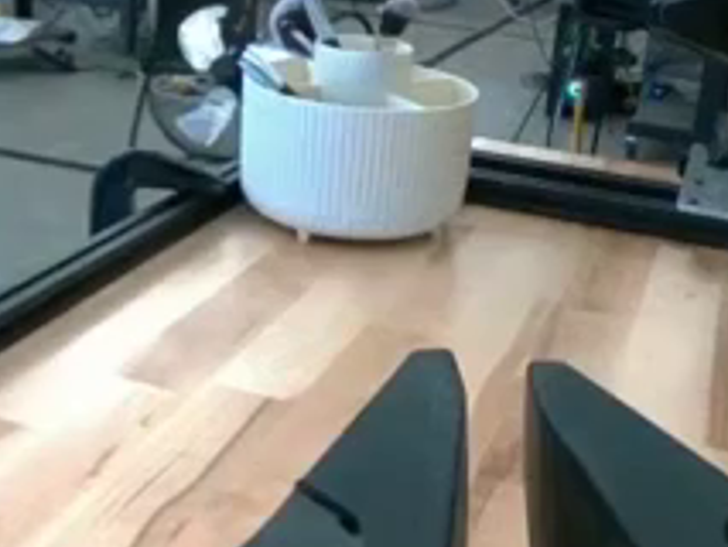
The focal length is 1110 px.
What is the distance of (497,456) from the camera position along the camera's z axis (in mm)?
375

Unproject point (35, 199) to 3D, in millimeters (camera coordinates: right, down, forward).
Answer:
(-710, -163, 2428)

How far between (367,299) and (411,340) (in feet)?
0.119

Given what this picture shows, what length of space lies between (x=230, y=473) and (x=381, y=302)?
125 mm

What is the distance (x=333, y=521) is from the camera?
7.3 centimetres

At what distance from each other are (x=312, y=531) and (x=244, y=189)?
480 mm

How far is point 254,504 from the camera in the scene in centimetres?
34.7

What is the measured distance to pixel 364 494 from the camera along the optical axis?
0.076 metres

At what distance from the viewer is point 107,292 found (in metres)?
0.451

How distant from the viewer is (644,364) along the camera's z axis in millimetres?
431

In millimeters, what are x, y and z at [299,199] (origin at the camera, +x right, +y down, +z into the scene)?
(-29, -35, 514)

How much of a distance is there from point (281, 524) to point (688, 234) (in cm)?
50.2

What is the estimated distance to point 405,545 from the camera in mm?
69

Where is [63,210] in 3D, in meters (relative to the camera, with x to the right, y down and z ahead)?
(-0.645, -0.139, 2.406)

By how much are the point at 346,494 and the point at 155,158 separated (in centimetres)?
50.8

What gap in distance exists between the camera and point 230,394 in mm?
395

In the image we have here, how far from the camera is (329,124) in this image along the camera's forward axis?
0.498m

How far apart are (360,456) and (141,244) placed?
0.415 meters
